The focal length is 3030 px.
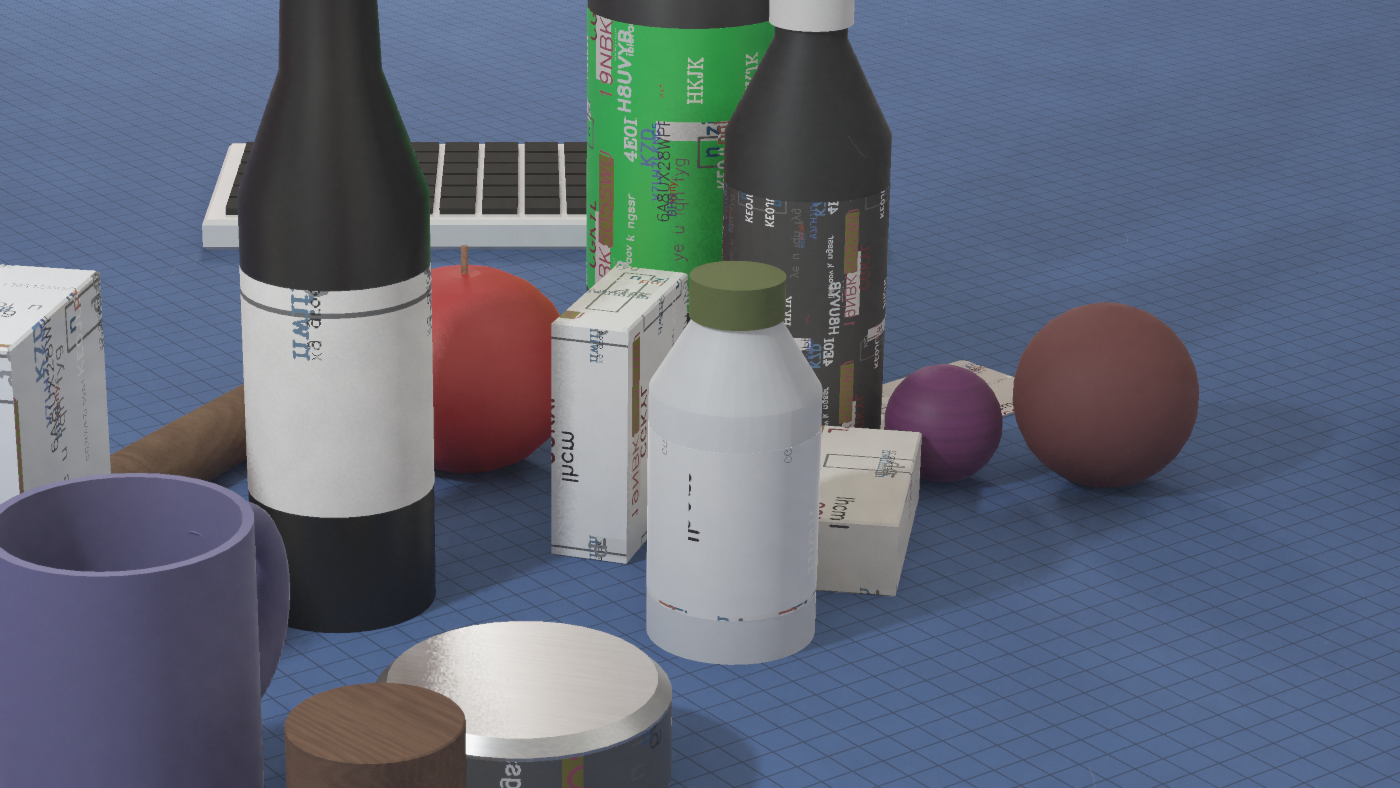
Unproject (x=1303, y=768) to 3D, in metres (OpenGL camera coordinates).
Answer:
(0.177, -0.110, -0.891)

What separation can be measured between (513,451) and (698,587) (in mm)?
155

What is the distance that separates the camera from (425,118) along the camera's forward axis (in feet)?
5.132

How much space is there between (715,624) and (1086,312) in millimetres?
212

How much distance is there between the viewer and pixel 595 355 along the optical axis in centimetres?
100.1

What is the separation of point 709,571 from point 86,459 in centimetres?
19.3

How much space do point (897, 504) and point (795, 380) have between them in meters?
0.094

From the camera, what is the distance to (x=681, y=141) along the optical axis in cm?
112.7

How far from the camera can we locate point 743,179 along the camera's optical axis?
107.3 centimetres

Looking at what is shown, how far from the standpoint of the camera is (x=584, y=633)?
34.97 inches

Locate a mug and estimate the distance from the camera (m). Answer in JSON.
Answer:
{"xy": [137, 636], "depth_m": 0.778}

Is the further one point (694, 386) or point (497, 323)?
point (497, 323)

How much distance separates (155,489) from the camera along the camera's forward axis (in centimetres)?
83.6

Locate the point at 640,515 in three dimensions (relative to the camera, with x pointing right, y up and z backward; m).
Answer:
(-0.020, -0.041, -1.033)

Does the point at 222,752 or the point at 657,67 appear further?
the point at 657,67

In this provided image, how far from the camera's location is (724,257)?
109.6 centimetres

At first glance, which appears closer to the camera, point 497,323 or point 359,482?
point 359,482

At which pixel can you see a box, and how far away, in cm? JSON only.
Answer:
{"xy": [608, 408], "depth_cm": 100.6}

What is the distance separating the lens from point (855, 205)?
1.070 m
